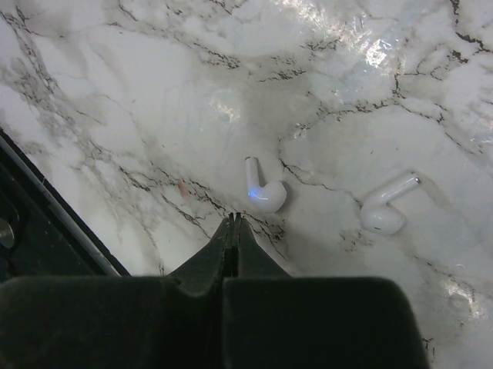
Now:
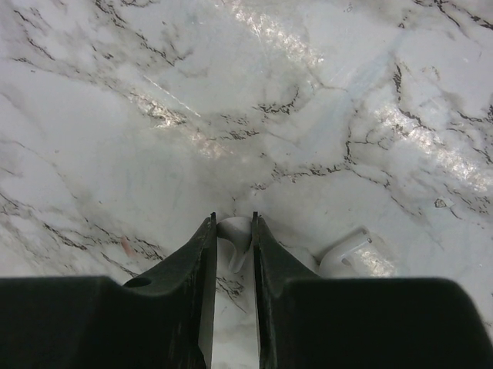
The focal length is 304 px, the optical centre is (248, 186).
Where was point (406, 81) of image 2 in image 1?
[465, 1]
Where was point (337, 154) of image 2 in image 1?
[384, 88]
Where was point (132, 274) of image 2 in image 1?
[184, 216]
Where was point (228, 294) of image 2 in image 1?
on the gripper
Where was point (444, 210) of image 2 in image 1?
out of view
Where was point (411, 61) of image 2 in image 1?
out of view
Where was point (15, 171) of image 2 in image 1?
[102, 120]
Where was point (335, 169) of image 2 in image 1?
[382, 105]
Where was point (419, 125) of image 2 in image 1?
[481, 49]
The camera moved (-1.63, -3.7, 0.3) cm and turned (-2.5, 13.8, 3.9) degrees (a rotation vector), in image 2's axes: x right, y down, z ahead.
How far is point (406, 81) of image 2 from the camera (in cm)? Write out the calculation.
Match in image 1: (465, 1)
Lens distortion: small
With the camera's turn undone = (465, 1) rotated by (2.5, -13.8, -3.9) degrees = (362, -4)
Disparity in y = -4 - 81 = -85 px
Pixels from centre = -4 - 186 = -190 px
Depth = (focal length * move down - pixels from centre * move ahead) / disparity = (304 * (-3.7) - (-190) * 0.3) / (-85) = (-1124.8 - (-57)) / (-85) = -1067.8 / (-85) = 12.6 cm
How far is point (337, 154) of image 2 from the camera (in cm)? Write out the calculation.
Match in image 1: (384, 88)
Lens distortion: small
With the camera's turn undone = (384, 88) rotated by (2.5, -13.8, -3.9) degrees = (298, 74)
Disparity in y = 74 - 154 = -80 px
Pixels from centre = 74 - 186 = -112 px
Depth = (focal length * move down - pixels from centre * move ahead) / disparity = (304 * (-3.7) - (-112) * 0.3) / (-80) = (-1124.8 - (-33.6)) / (-80) = -1091.2 / (-80) = 13.6 cm
